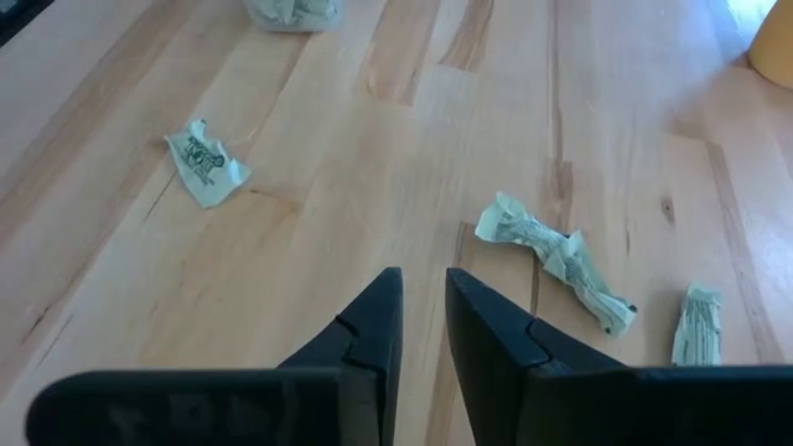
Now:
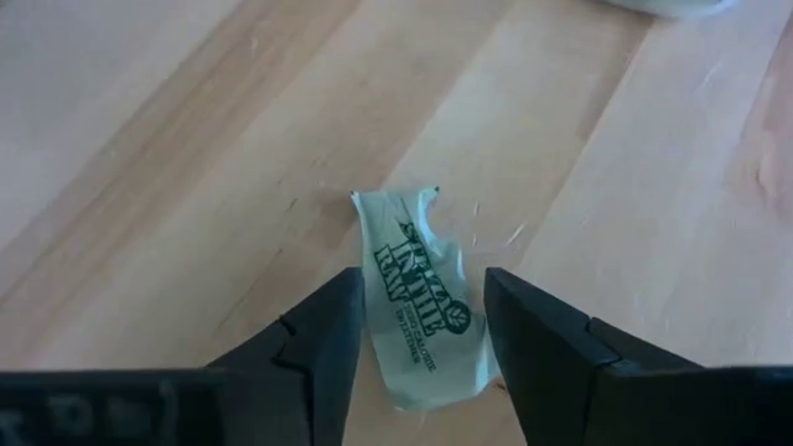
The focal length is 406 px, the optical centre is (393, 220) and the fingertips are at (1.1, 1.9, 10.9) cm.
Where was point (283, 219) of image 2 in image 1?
[131, 156]
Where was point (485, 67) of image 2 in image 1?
[227, 71]
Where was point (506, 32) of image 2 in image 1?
[236, 55]
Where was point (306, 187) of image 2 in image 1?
[142, 138]
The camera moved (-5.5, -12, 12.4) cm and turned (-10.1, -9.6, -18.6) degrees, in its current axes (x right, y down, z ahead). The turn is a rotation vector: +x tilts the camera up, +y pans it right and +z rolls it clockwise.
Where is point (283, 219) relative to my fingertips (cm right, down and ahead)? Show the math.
Same point in image 1: (131, 156)
Lens distortion: small
Corrected for the turn = (131, 156) rotated by (10.1, 9.6, 18.6) degrees = (249, 20)
Parallax in y = 20 − 219 = -199 px
Pixels from centre = 20 − 220 = -200 px
Depth = (focal length × move down − pixels from centre × move ahead) ÷ parallax = (406 × (-12) − (-200) × 12.4) ÷ (-199) = (-4872 − (-2480)) ÷ (-199) = -2392 ÷ (-199) = 12.0 cm
Right of the camera = (x − centre x) × depth ÷ focal length = (283 − 393) × 12.0 ÷ 406 = -3.3 cm
Down from the camera = (y − centre y) × depth ÷ focal length = (219 − 220) × 12.0 ÷ 406 = 0.0 cm
Offset = (right, down, depth) − fingertips = (-3.3, 0.0, 12.0) − (1.1, 1.9, 10.9) = (-4.4, -1.9, 1.1) cm
Between the fingers? no
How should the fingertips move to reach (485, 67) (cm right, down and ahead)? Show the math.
Same point in image 1: (227, 71)
Lens distortion: small
Corrected for the turn = (227, 71) rotated by (10.1, 9.6, 18.6) degrees = (359, -45)
Parallax in x = 359 − 485 = -126 px
Pixels from centre = 359 − 393 = -34 px
Depth = (focal length × move right − pixels from centre × move ahead) ÷ parallax = (406 × (-5.5) − (-34) × 12.4) ÷ (-126) = (-2233 − (-421.6)) ÷ (-126) = -1811.4 ÷ (-126) = 14.4 cm
Right of the camera = (x − centre x) × depth ÷ focal length = (485 − 393) × 14.4 ÷ 406 = 3.3 cm
Down from the camera = (y − centre y) × depth ÷ focal length = (67 − 220) × 14.4 ÷ 406 = -5.4 cm
Offset = (right, down, depth) − fingertips = (3.3, -5.4, 14.4) − (1.1, 1.9, 10.9) = (2.2, -7.3, 3.5) cm
Between the fingers? no
